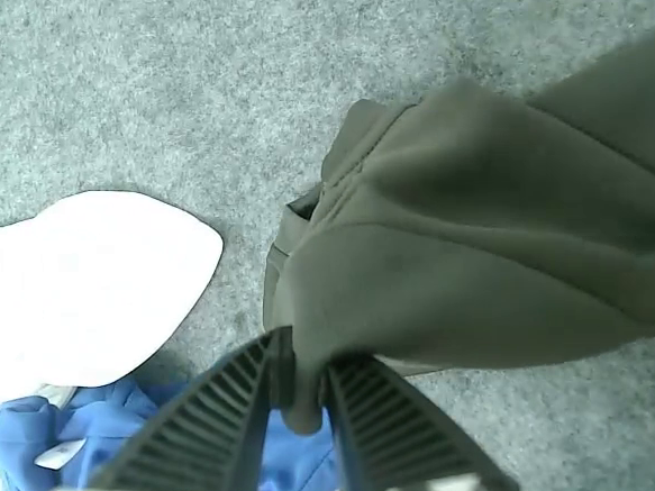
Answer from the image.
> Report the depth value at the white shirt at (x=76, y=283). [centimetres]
26.2 cm.
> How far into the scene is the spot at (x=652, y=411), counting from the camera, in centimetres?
20.2 cm.
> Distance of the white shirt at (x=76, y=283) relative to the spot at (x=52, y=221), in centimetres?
4.1 cm.
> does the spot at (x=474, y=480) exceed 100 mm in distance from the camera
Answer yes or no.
No.
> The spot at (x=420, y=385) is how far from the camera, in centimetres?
22.7 cm.
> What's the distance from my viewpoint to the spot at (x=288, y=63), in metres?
0.249 m.
